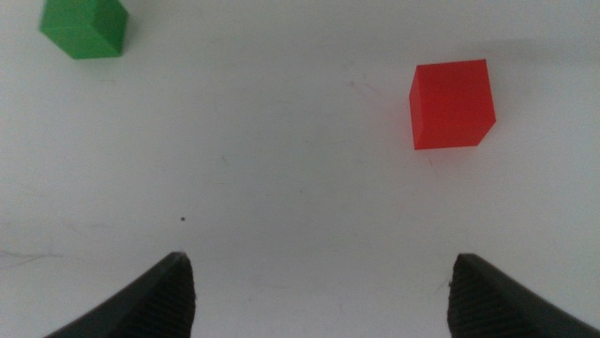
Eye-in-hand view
(1) Q: Based on the wrist camera image, which vertical direction must the end effector shift to point directly at the green cube? Return JSON.
Solution: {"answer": "up"}
(2) Tell me whether the jaws would still fall short of the green cube once pushed 60 cm along their axis. Return JSON.
Solution: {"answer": false}
(3) How far do the fingertips need to slide left or right to match up with the green cube? [centimetres] Return JSON. Use signs: + is right.
Solution: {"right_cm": -19.1}
